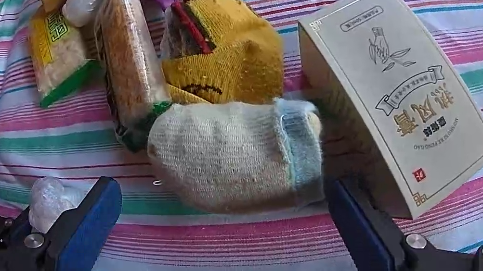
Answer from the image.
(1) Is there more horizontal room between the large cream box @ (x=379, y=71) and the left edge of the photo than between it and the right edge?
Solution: yes
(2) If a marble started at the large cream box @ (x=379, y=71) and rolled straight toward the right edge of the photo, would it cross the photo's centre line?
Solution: no
